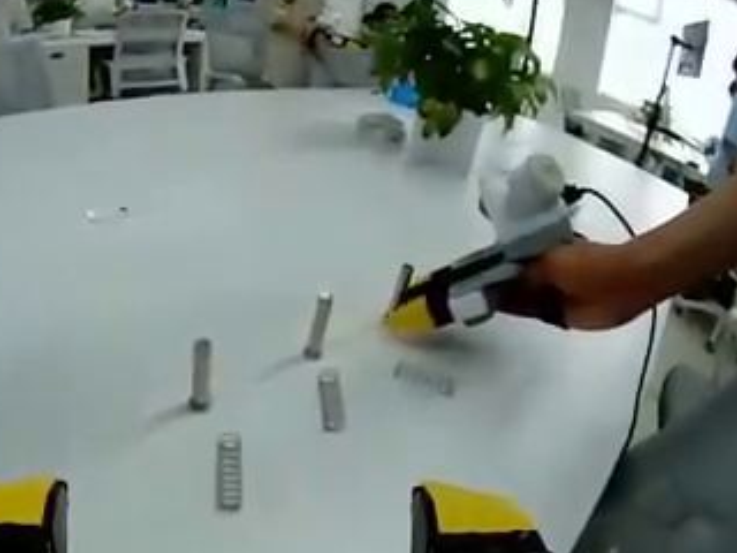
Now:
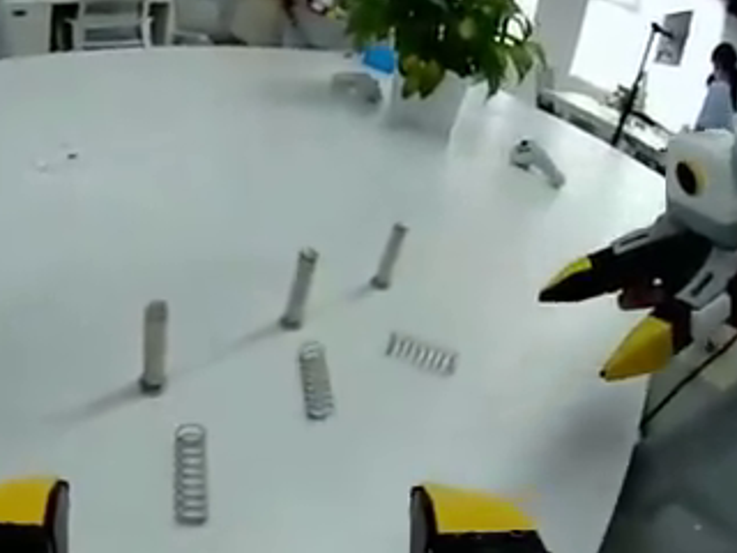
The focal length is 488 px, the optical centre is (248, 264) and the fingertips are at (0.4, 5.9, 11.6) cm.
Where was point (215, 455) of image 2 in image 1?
[248, 460]
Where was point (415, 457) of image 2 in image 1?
[419, 463]
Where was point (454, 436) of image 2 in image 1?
[453, 447]
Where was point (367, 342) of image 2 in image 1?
[377, 367]
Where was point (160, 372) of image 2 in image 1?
[206, 393]
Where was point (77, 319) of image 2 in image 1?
[133, 351]
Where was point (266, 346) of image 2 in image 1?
[292, 373]
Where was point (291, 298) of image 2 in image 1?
[312, 333]
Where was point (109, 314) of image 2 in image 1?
[154, 345]
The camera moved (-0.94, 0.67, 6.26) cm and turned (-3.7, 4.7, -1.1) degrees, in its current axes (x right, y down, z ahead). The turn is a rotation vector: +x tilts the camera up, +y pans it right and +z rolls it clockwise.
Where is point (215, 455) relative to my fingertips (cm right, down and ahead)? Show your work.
In image 1: (248, 460)
Lens distortion: too large to triangulate
Depth ≈ 23.6 cm
Right of the camera ≈ -1.7 cm
Down from the camera ≈ 9.7 cm
From the fingertips = (right, down, depth) - fingertips = (-1.7, 9.7, 23.6) - (0.4, 5.9, 11.6) = (-2.1, 3.8, 12.0) cm
Would closing now pinch that exact spot? no
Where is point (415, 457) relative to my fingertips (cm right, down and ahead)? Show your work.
In image 1: (419, 463)
Lens distortion: large, but it has little effect on this depth
With the camera's turn undone = (419, 463) rotated by (3.7, -4.7, 1.1) degrees = (368, 426)
Shift in x = 368 - 415 = -47 px
Pixels from centre = 368 - 248 = 120 px
Depth = (focal length * move right - pixels from centre * move ahead) / shift = (488 * (-0.94) - 120 * 6.26) / (-47) = (-458.72 - 751.2) / (-47) = -1209.92 / (-47) = 25.7 cm
Right of the camera ≈ 9.8 cm
Down from the camera ≈ 11.3 cm
From the fingertips = (right, down, depth) - fingertips = (9.8, 11.3, 25.7) - (0.4, 5.9, 11.6) = (9.4, 5.4, 14.1) cm
Would closing now pinch that exact spot? no
